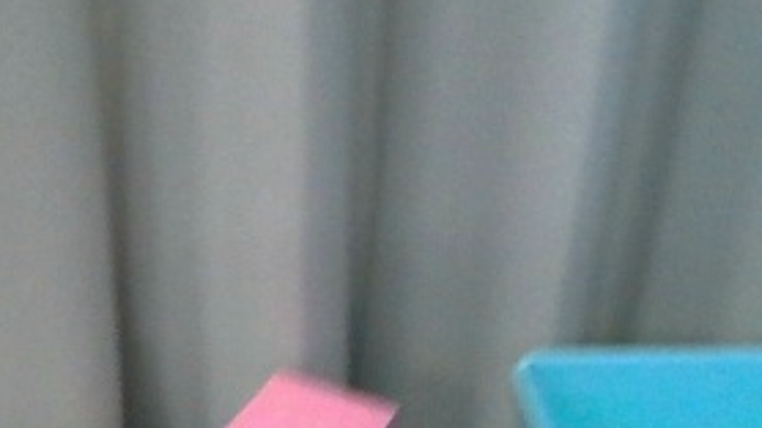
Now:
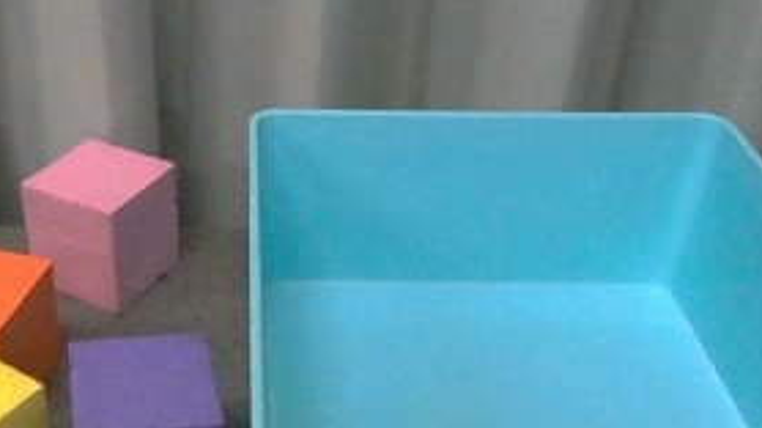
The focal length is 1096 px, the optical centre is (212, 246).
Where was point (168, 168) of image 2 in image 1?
[389, 419]
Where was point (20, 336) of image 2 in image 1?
out of view
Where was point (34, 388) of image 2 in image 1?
out of view
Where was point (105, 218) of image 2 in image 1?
out of view
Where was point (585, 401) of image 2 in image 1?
out of view
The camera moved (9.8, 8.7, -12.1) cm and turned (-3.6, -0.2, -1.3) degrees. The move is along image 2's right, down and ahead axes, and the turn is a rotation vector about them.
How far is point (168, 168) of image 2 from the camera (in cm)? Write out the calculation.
Match in image 1: (389, 419)
Lens distortion: small
Without the rotation = (389, 419) rotated by (3.6, 0.2, 1.3) degrees = (388, 353)
Disparity in x = 388 - 168 = 220 px
Pixels from centre = 388 - 212 = 176 px
Depth = (focal length * move right - pixels from centre * move ahead) / disparity = (1096 * 9.8 - 176 * (-12.1)) / 220 = (10740.8 - (-2129.6)) / 220 = 12870.4 / 220 = 58.5 cm
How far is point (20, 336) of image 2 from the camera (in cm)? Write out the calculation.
Match in image 1: out of view, so can't triangulate
Depth: about 48.5 cm
